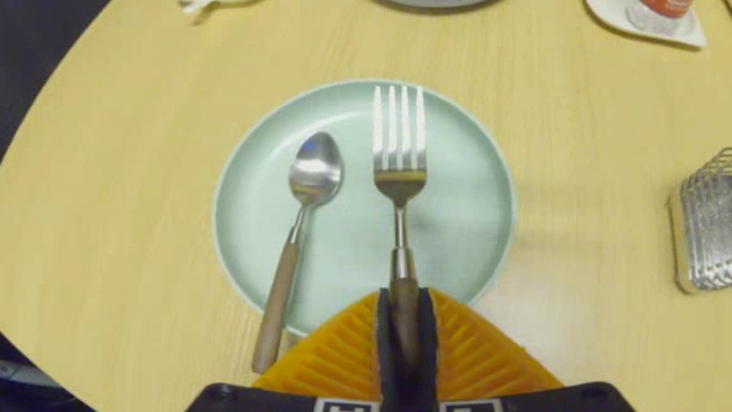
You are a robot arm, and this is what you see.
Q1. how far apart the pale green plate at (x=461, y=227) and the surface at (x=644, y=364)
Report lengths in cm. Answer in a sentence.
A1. As the crow flies, the pale green plate at (x=461, y=227) to the surface at (x=644, y=364) is 18.1 cm.

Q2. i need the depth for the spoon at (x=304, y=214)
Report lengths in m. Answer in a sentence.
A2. The camera sees the spoon at (x=304, y=214) at a depth of 0.278 m.

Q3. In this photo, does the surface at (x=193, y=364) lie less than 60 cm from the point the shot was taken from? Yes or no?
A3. yes

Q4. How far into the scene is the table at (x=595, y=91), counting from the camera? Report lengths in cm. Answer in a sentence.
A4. From the lens, the table at (x=595, y=91) is about 28.6 cm away.

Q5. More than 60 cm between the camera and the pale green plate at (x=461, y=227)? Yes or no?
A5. no

